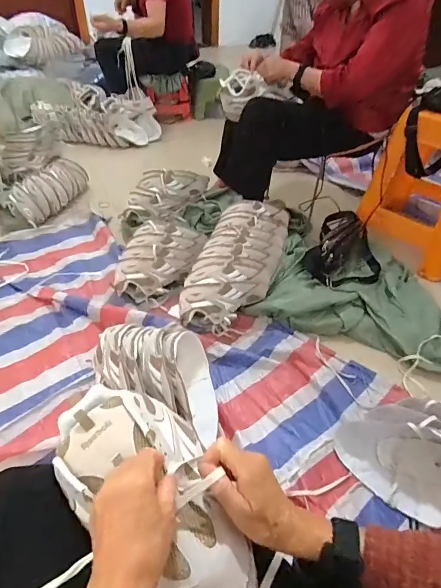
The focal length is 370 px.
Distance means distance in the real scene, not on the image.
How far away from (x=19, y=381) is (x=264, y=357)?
606mm

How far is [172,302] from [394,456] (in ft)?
2.214

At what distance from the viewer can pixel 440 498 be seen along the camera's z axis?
0.719 metres

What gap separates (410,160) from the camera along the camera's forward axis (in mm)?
1173

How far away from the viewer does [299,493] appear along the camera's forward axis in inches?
28.10

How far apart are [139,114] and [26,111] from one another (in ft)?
1.834

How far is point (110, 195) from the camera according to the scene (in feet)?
5.211

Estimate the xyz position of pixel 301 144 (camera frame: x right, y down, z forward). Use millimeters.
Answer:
(283, -524, 1299)

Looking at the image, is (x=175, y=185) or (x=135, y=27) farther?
(x=135, y=27)

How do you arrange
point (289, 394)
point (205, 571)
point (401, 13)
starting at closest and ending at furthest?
1. point (205, 571)
2. point (289, 394)
3. point (401, 13)

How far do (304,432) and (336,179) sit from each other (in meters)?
1.282

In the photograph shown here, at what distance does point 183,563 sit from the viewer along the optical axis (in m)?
0.328

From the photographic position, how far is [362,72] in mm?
1121

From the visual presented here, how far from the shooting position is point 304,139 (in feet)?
4.253

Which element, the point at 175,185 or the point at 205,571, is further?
the point at 175,185

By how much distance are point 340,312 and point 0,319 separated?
95.5 centimetres

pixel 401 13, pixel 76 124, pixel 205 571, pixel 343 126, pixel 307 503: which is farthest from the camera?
pixel 76 124

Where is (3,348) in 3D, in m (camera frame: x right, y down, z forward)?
(-0.572, 0.145, 0.978)

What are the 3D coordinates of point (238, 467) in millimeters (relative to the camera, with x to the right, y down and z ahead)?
(17, 165, 351)

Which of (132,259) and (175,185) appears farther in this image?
(175,185)

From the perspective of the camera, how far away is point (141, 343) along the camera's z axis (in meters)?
0.820

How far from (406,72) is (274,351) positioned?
0.935 metres

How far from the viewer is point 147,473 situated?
1.029 ft
